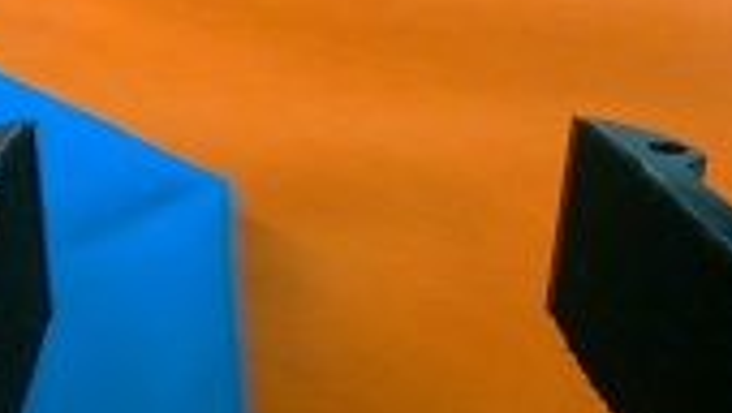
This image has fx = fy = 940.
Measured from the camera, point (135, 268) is sixteen centimetres away.
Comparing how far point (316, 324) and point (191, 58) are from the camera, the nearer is point (316, 324).
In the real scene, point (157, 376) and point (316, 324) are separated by three centimetres, point to point.
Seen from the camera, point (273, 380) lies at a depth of fifteen centimetres.
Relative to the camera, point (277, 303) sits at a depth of sixteen centimetres.
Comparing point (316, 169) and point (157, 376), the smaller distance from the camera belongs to point (157, 376).
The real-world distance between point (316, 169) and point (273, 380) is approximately four centimetres.
